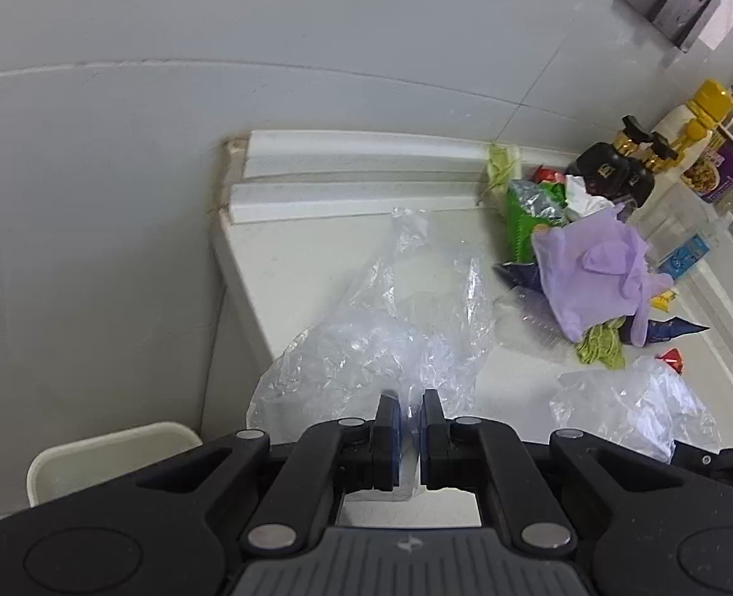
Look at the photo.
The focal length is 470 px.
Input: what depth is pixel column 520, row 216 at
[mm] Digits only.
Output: 362
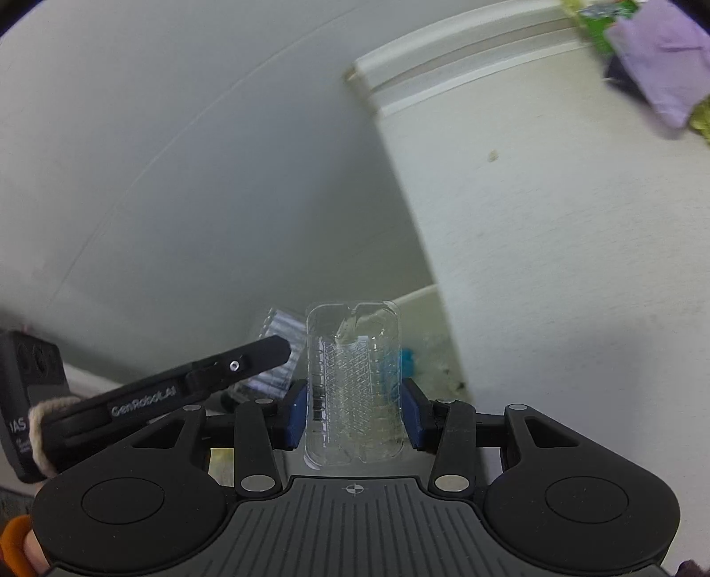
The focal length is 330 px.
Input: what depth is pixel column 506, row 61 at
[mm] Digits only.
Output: 235
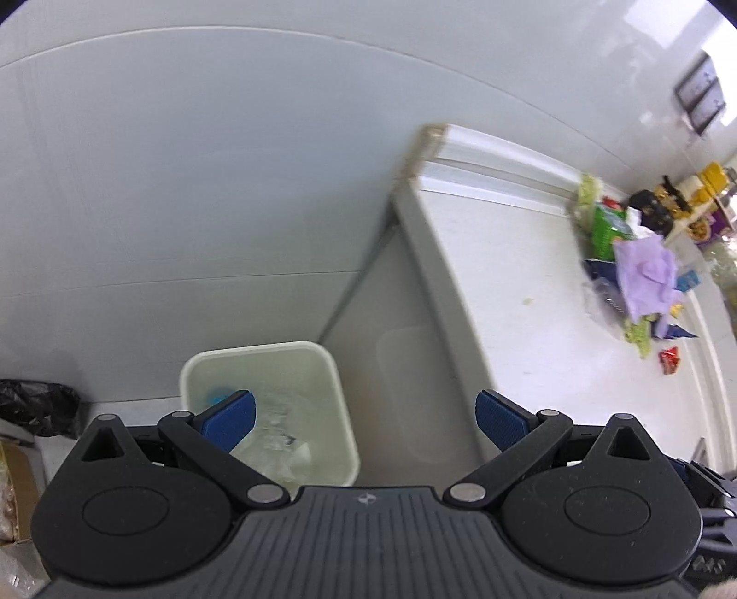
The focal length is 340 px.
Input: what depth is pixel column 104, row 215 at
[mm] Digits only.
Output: 216
